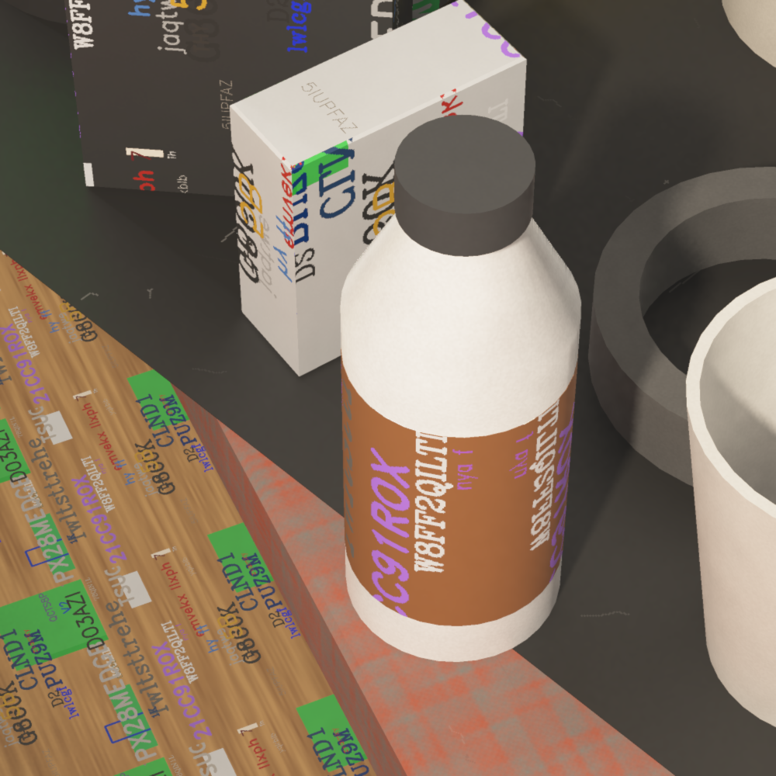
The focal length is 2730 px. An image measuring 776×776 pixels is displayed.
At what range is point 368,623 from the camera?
0.677m

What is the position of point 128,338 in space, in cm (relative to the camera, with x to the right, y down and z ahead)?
(-7.1, -1.3, 74.2)

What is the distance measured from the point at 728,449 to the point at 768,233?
0.122 metres

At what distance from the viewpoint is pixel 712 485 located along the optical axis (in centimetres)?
60.2

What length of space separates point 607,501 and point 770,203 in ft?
0.331

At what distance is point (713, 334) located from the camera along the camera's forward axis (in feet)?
2.033

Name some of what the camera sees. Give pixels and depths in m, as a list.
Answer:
- bottle (458,400): 0.597 m

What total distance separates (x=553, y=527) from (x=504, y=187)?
4.29 inches

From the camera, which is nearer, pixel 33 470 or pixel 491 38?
pixel 491 38

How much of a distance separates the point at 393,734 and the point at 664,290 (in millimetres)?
163

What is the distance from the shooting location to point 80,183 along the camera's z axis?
78.1 centimetres

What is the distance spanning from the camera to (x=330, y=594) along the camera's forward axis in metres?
0.686

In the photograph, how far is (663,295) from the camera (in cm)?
75.2

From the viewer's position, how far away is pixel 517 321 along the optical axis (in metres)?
0.593

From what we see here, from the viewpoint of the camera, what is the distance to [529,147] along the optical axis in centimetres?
58.3

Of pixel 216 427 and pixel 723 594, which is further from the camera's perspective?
pixel 216 427

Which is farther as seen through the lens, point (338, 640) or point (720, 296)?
point (720, 296)

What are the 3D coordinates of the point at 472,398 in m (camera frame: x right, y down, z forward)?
(0.019, 0.002, 0.597)
